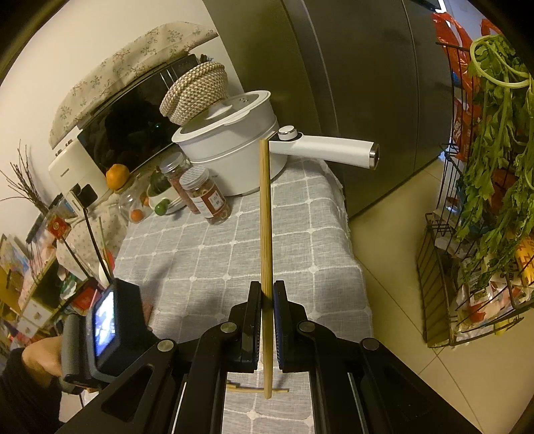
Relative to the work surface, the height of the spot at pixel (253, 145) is 11 centimeters.
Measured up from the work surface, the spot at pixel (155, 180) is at 9 centimeters.
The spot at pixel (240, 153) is 10 centimeters above the work surface.
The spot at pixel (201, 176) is 11 centimeters above the work surface.
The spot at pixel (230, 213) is 0 centimeters above the work surface.
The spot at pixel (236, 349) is 19 centimeters above the work surface.
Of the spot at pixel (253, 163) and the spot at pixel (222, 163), the spot at pixel (253, 163) is lower.
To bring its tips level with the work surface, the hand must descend 15 centimeters.
